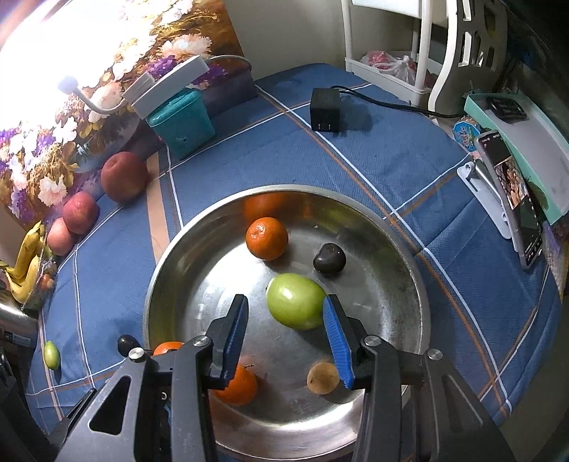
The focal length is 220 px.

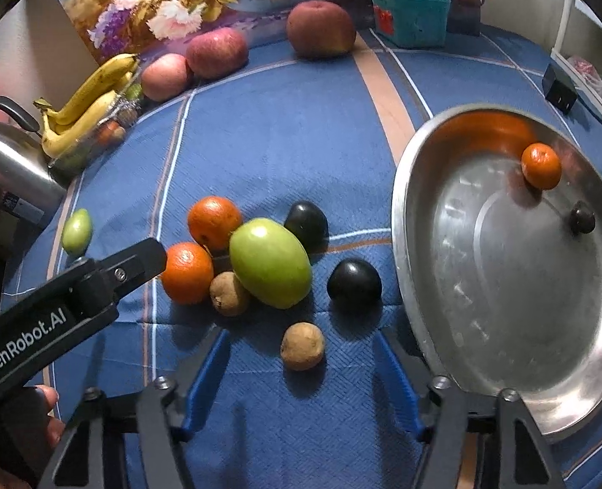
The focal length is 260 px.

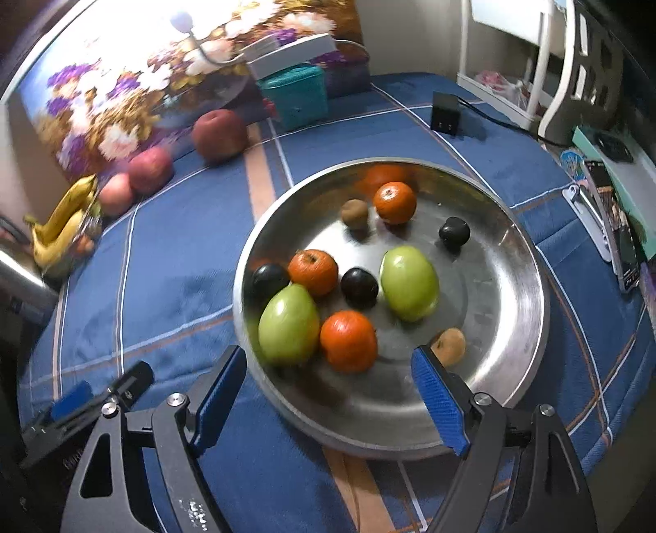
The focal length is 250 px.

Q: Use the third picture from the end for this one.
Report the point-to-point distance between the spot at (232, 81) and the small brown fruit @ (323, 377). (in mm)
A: ~424 mm
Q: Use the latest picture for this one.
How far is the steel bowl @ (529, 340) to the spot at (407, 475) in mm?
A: ~126 mm
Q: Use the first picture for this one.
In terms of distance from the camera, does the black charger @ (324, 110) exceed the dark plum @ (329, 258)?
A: Yes
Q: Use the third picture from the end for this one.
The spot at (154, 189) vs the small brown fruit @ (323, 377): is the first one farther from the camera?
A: Yes
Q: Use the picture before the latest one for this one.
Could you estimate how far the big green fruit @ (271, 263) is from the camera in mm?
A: ~127 mm
